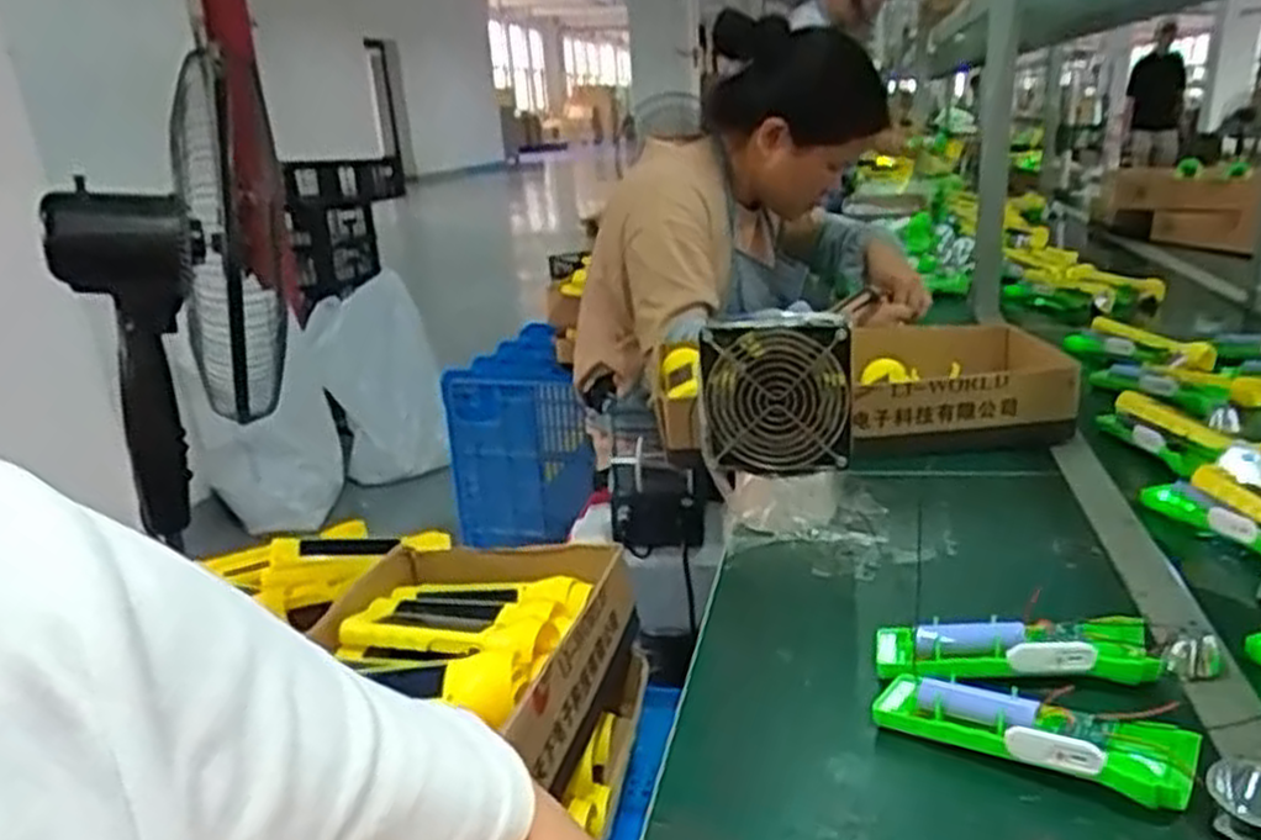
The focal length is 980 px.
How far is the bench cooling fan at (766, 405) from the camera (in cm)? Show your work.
Endpoints: (775, 313), (775, 477)
True size ≈ 13.3 cm
Size in the image = 477 - 313 = 164 px
Distance from the camera = focal length * true size / size in the image = 980 * 13.3 / 164 = 79.5 cm
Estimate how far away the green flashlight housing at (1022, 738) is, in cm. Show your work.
Endpoints: (875, 697), (1195, 778)
True size ≈ 17.6 cm
Size in the image = sqrt((1195 - 875)^2 + (778 - 697)^2) = 330 px
Distance from the camera = focal length * true size / size in the image = 980 * 17.6 / 330 = 52.3 cm
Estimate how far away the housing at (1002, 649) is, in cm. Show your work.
Endpoints: (874, 653), (1159, 654)
True size ≈ 17.4 cm
Size in the image = sqrt((1159 - 874)^2 + (654 - 653)^2) = 285 px
Distance from the camera = focal length * true size / size in the image = 980 * 17.4 / 285 = 59.8 cm
